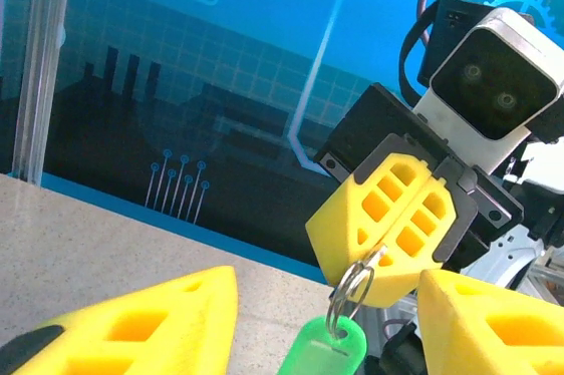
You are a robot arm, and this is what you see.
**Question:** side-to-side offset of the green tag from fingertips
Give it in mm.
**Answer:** left 2 mm

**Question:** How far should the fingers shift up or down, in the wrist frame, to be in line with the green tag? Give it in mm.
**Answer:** down 38 mm

